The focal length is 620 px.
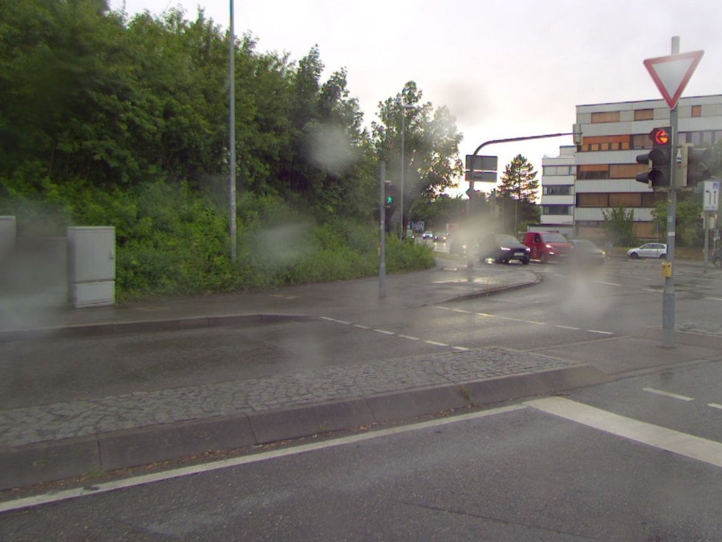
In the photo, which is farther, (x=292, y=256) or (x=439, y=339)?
(x=292, y=256)

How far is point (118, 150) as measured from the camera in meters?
15.0

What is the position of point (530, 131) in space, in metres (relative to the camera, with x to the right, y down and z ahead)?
(8.33, -6.56, 29.39)

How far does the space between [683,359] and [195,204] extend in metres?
14.0

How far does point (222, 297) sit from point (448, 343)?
6419mm

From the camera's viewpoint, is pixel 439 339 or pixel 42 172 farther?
pixel 42 172

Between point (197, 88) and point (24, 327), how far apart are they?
40.0 ft

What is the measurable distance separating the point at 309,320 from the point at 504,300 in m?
5.39

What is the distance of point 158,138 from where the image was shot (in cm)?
1787

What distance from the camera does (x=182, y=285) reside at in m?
14.1

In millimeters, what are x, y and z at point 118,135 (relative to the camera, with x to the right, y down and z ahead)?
(-5962, -3229, 15648)

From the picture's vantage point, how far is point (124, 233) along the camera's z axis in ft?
48.8

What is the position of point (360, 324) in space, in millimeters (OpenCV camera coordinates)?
(11, 849, 10358)

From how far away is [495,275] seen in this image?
17666mm

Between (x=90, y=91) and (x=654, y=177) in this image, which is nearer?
(x=654, y=177)

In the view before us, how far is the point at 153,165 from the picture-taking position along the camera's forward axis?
17.1 metres

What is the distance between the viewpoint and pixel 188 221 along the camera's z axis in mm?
15430

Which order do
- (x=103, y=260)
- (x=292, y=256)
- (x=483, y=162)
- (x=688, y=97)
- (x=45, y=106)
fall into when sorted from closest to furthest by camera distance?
1. (x=688, y=97)
2. (x=103, y=260)
3. (x=45, y=106)
4. (x=292, y=256)
5. (x=483, y=162)

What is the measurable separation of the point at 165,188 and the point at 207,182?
1.81m

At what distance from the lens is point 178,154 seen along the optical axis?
1996 cm

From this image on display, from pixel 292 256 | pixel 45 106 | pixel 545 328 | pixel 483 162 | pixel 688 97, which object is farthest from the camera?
pixel 483 162

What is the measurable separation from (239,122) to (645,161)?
13.4 metres

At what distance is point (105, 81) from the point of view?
1507 cm
